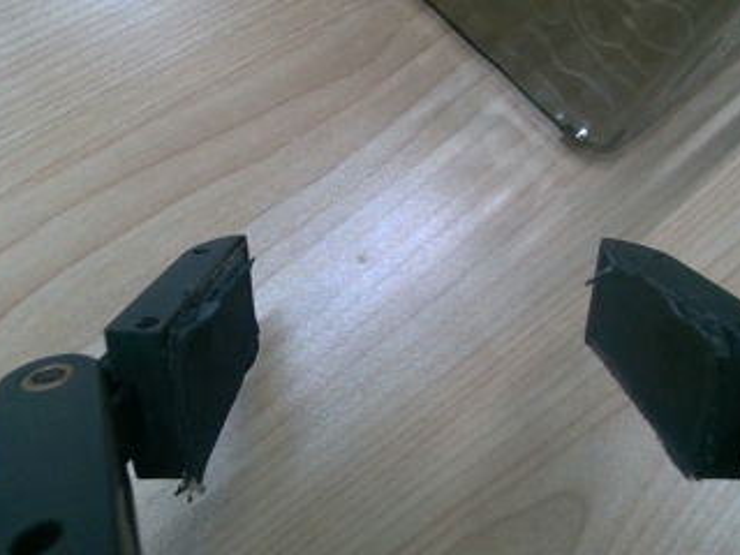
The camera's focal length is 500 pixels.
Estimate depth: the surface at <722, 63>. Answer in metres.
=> about 0.154 m
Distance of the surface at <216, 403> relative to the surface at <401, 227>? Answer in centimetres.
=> about 6.7 cm
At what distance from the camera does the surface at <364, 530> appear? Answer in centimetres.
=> about 10.8 cm
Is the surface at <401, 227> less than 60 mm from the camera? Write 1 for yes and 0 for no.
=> 0
